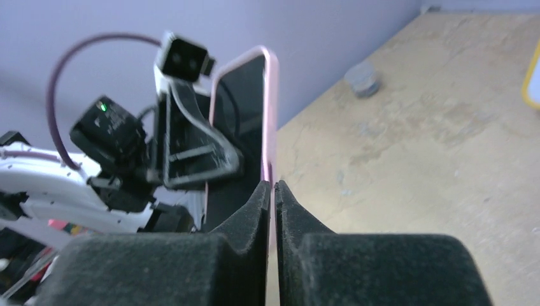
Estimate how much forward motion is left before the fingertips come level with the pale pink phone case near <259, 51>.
About 106 millimeters, forward only.

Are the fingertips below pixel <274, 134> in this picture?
Yes.

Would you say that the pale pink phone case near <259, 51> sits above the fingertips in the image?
Yes.

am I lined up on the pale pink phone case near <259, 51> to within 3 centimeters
yes

